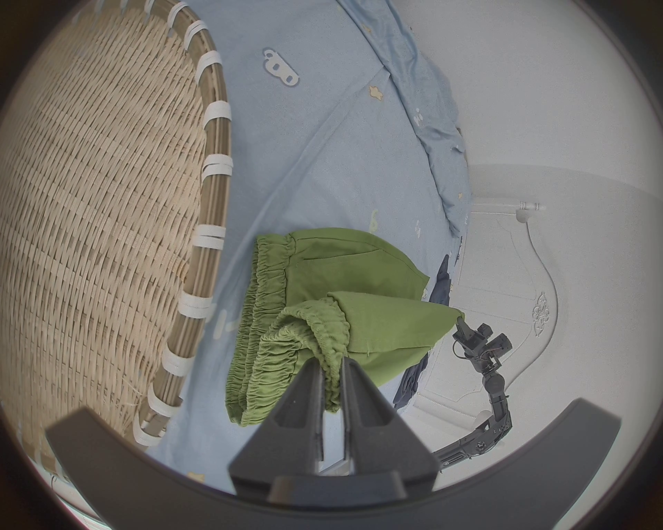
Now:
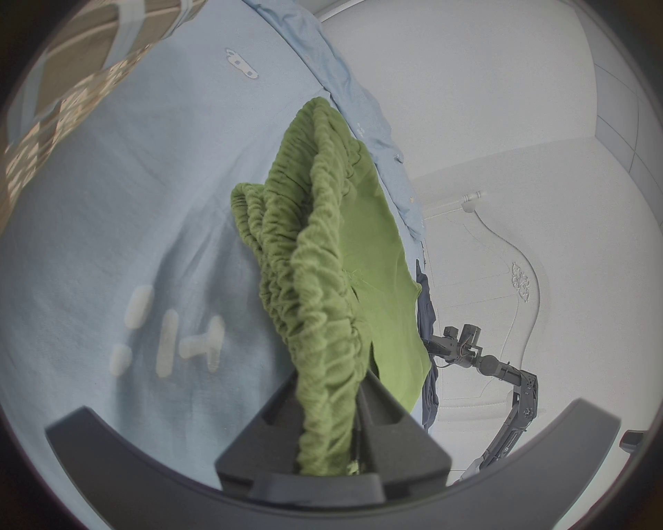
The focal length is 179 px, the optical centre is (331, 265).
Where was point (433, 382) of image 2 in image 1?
[418, 372]
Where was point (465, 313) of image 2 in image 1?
[476, 321]
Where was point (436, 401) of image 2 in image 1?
[415, 388]
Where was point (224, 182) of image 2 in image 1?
[257, 223]
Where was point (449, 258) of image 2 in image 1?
[483, 262]
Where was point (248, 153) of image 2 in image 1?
[278, 189]
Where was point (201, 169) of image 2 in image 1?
[240, 217]
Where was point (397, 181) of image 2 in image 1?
[448, 175]
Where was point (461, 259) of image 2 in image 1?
[494, 267]
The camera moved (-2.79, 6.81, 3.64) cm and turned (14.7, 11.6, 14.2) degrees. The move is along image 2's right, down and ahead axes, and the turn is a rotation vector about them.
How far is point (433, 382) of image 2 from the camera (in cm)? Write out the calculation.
In image 1: (418, 372)
Lens distortion: too large to triangulate
Depth by eye ≈ 56.4 cm
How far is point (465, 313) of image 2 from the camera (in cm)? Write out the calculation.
In image 1: (476, 321)
Lens distortion: too large to triangulate
Depth by eye ≈ 82.5 cm
